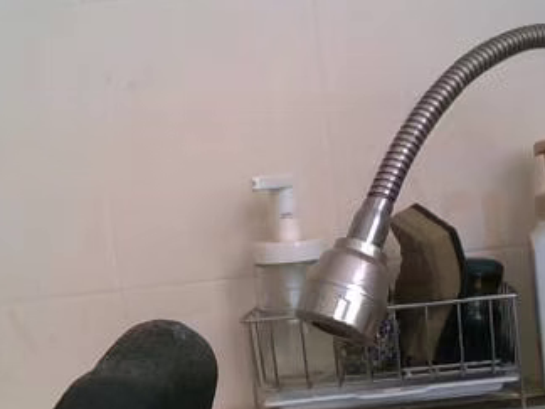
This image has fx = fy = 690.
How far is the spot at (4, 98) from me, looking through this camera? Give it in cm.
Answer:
61.4 cm, roughly.
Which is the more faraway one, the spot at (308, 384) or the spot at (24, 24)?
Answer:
The spot at (24, 24), it's more distant.
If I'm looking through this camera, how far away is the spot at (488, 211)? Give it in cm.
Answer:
About 54.7 cm from the camera.
